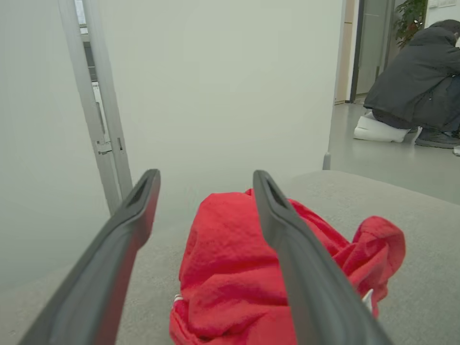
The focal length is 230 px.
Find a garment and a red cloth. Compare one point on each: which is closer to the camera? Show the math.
Garment: pixel (408, 91), depth ≈ 166.0 cm
Red cloth: pixel (232, 310), depth ≈ 20.1 cm
Comparison: 20.1 < 166.0
Closer: red cloth
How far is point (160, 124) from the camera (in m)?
0.68
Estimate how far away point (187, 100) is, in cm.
70.2
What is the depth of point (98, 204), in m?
0.66
